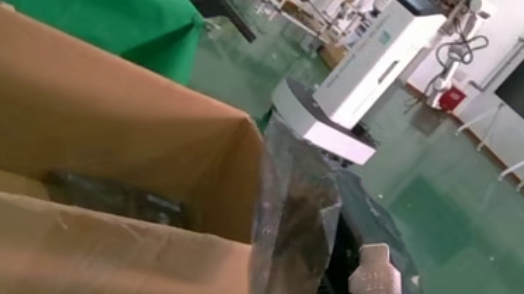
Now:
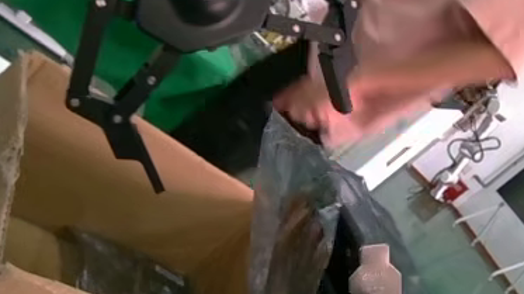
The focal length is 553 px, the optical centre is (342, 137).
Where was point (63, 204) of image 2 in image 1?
[41, 148]
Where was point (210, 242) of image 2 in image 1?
[197, 165]
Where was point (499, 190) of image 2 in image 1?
[496, 92]
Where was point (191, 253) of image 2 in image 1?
[181, 179]
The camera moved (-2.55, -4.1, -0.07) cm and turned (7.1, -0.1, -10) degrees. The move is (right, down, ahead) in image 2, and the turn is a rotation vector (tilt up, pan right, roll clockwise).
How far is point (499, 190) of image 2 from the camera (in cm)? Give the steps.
In image 1: (496, 92)
Lens distortion: small
Corrected for the turn = (496, 92) rotated by (-7.1, 0.1, 10) degrees = (497, 188)
Disparity in x = 497 - 499 = -2 px, too small to triangulate
Estimated depth ~ 738.5 cm
